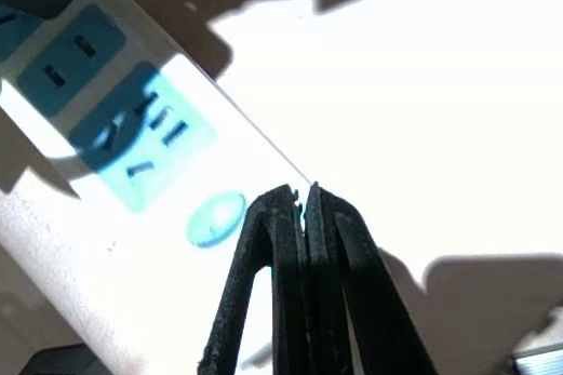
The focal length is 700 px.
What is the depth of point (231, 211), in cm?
19.0
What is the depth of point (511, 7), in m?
0.210
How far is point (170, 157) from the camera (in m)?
0.195
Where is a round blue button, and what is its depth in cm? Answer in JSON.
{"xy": [218, 214], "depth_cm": 19.1}
